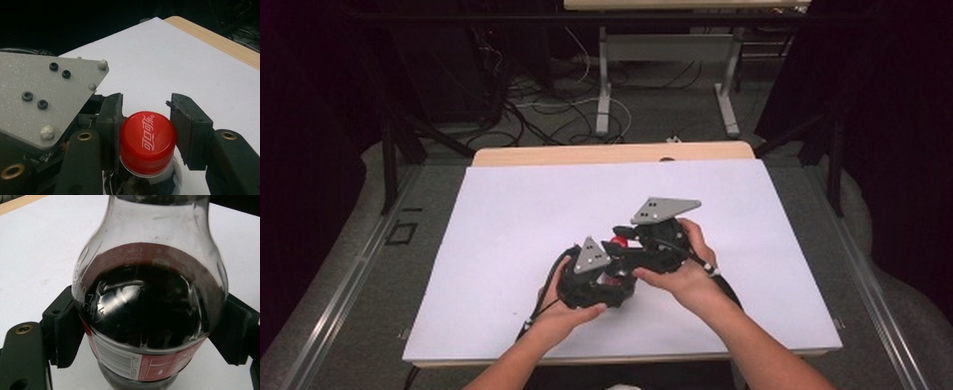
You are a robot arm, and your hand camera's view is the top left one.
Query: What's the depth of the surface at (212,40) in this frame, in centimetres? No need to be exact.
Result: Close to 51cm.
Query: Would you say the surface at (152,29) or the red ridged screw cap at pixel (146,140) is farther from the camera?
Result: The farther one is the surface at (152,29).
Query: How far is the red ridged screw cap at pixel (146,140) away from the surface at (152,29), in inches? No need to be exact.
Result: Roughly 20in.
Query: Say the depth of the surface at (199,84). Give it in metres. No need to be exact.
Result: The depth is 0.38m.
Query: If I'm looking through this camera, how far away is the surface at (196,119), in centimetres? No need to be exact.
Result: I'd say 9cm.
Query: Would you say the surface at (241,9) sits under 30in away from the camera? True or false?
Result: False
